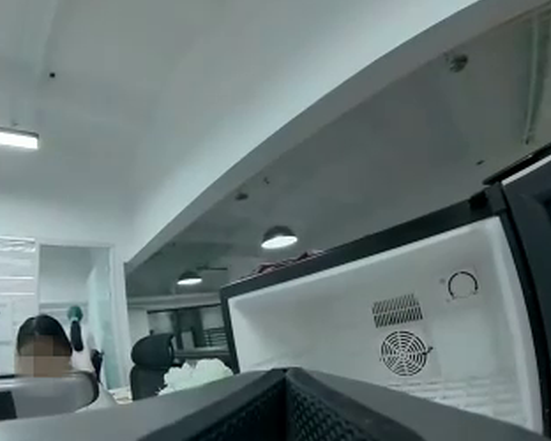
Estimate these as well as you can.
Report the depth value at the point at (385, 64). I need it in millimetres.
Roughly 1086 millimetres from the viewpoint.
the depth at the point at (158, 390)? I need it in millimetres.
Depth: 1073 millimetres.
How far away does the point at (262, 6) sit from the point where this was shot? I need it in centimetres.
Estimated at 178.1 centimetres.
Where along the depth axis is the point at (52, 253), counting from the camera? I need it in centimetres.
Depth: 282.5 centimetres.
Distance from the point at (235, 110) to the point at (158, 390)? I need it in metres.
That's roughly 1.765 metres.
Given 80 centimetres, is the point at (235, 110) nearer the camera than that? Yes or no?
No
